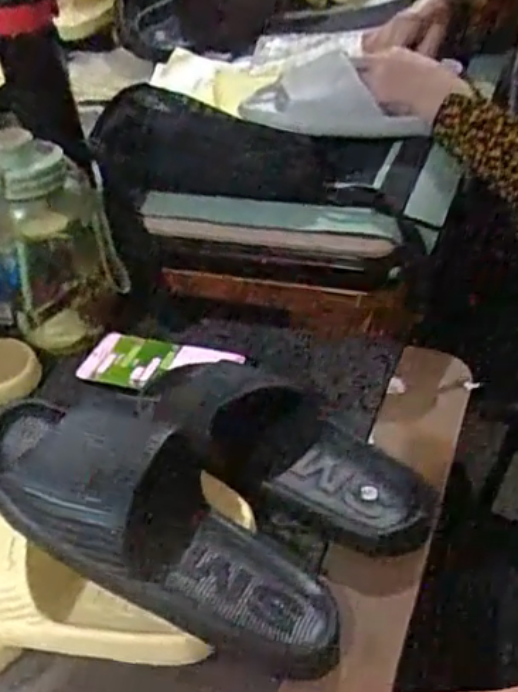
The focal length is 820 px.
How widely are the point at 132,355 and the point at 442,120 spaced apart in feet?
1.310

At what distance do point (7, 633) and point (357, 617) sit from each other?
0.777ft

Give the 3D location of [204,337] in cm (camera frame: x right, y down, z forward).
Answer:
(-5.8, -0.9, 86.8)

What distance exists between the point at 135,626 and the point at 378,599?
6.86 inches

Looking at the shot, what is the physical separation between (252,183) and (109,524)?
1.596 feet

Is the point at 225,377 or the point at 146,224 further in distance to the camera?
the point at 146,224

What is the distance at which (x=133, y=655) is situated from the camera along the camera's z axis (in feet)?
1.702

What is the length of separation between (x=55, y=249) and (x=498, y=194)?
1.461ft

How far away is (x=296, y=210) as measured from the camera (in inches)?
31.38

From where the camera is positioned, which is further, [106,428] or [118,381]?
[118,381]

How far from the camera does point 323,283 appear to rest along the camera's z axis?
802 millimetres

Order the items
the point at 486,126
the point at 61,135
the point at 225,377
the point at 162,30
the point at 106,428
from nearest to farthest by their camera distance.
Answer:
the point at 106,428, the point at 225,377, the point at 486,126, the point at 61,135, the point at 162,30

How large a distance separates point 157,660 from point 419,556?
0.202m

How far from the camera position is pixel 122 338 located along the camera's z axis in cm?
81.9

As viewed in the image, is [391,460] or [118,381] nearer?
[391,460]

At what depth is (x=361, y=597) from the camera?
0.578 meters

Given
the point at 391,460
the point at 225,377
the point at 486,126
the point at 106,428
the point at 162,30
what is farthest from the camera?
the point at 162,30

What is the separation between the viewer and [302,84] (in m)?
0.915

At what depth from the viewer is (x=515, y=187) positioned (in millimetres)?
816

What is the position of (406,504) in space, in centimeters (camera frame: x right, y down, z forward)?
(11.3, 12.2, 62.0)

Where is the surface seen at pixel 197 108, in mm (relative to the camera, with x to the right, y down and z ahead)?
(-64, -248, 862)

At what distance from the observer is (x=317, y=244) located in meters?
0.781

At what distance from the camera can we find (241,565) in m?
0.553
